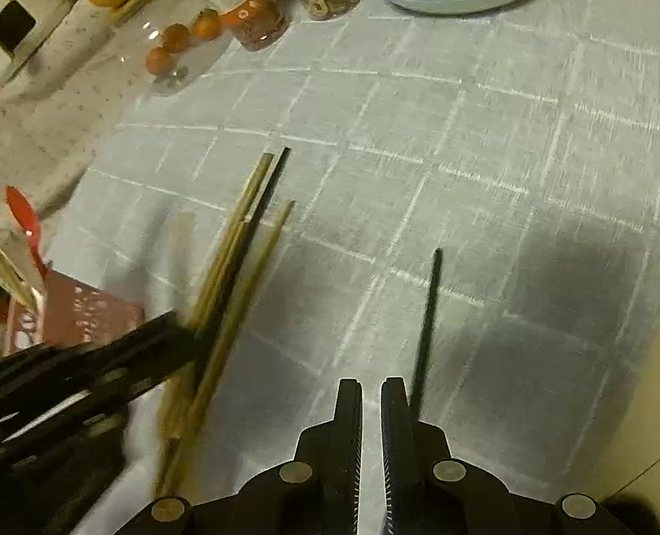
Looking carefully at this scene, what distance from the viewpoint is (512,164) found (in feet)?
0.736

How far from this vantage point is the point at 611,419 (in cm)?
15.6

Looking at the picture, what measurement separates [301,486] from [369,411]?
0.474 ft

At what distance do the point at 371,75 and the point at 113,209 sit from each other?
0.987ft

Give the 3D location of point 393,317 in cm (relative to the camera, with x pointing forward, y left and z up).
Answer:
(22.7, -3.5, -2.8)

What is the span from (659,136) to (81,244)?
542mm

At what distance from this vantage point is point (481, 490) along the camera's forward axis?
69 millimetres

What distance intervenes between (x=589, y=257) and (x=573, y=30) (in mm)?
185

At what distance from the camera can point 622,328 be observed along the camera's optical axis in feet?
0.549

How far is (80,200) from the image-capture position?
18.18 inches

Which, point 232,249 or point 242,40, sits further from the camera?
point 242,40

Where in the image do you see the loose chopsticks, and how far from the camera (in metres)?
(236, 269), 0.291 metres

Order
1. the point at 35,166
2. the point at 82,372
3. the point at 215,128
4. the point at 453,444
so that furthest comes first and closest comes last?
the point at 35,166 → the point at 215,128 → the point at 453,444 → the point at 82,372

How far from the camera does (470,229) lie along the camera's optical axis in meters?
0.224

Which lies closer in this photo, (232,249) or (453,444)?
(453,444)

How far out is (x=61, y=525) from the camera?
86 millimetres

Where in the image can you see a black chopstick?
(428, 309)

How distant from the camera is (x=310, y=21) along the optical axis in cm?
37.1

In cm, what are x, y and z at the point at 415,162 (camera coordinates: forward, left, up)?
(25.5, -5.4, 6.7)
